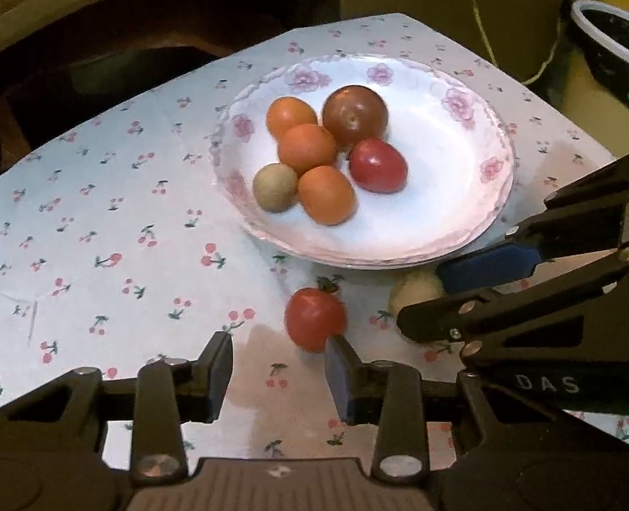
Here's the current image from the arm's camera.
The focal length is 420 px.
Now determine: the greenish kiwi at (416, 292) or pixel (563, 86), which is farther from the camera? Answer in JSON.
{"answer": "pixel (563, 86)"}

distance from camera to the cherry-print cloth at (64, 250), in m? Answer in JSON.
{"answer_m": 0.23}

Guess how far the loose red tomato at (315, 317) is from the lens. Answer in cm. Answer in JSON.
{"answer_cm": 18}

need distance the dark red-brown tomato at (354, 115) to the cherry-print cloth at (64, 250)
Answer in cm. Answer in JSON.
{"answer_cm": 20}

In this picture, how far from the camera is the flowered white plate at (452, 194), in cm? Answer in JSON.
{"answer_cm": 24}

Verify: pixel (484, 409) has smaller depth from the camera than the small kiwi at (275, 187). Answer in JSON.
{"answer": true}

